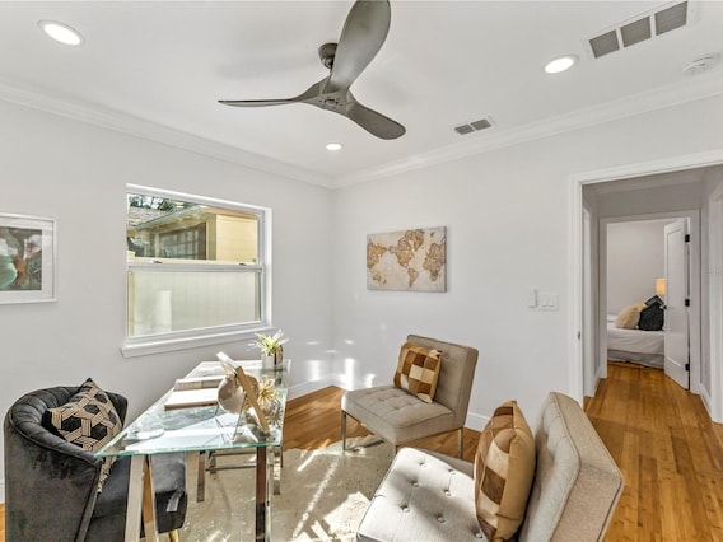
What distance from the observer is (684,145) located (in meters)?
2.24

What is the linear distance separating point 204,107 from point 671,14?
2.60m

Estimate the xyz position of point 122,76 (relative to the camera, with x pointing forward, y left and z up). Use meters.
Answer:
(1.94, 1.41, 1.14)

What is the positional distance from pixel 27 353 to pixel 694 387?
6.34 meters

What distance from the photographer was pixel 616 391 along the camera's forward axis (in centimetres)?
421

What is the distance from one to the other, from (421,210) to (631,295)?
21.0 feet

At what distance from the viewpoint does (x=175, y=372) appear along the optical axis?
2765mm

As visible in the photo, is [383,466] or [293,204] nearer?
[383,466]

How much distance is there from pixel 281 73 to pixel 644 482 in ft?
11.4

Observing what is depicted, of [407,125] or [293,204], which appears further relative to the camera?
[293,204]

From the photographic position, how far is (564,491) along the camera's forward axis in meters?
1.02

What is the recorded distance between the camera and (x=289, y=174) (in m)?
3.66

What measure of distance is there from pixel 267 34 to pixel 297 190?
2191 mm

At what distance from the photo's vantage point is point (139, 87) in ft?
6.74

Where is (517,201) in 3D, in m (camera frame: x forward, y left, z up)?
(2.87, -1.28, 0.57)

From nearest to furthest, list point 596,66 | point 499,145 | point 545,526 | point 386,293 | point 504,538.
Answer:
point 545,526 < point 504,538 < point 596,66 < point 499,145 < point 386,293

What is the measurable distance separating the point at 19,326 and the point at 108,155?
1272 mm

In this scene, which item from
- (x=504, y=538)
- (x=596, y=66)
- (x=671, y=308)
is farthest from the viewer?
(x=671, y=308)

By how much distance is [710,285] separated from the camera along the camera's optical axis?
3.60m

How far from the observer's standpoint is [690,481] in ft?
7.75

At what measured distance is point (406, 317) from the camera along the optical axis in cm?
354

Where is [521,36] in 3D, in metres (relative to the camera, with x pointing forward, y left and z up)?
(1.70, -0.77, 1.15)

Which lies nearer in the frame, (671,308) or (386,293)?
(386,293)
